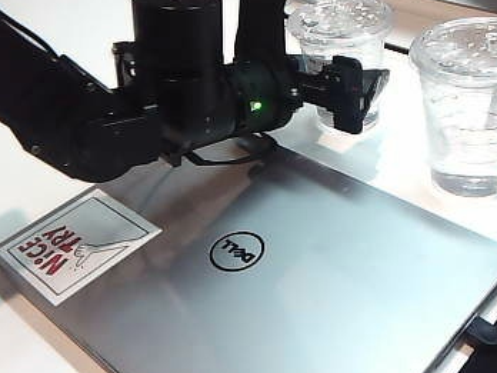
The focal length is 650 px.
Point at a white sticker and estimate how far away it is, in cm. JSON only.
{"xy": [74, 245], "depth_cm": 49.8}
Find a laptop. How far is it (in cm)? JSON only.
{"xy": [280, 292], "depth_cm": 43.8}
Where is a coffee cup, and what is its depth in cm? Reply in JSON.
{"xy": [339, 47], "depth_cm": 55.2}
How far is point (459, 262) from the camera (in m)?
0.444
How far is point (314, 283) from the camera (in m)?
0.441
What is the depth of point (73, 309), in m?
0.446
